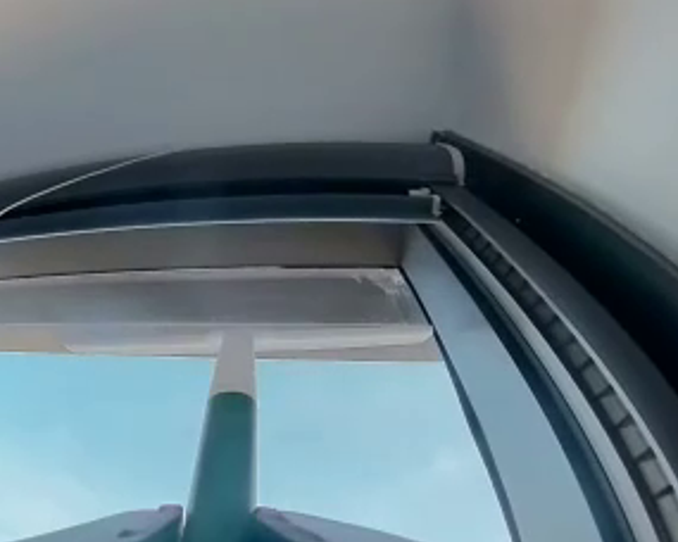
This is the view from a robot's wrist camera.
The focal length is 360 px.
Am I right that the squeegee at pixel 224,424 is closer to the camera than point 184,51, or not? Yes
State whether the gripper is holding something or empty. Holding something
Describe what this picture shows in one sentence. A gripper holds a squeegee-like tool with a green and white handle up against the top of a dark-framed window, with blue sky behind the glass.
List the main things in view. Squeegee-like tool, gripper fingers, window and frame, pale wall, sky
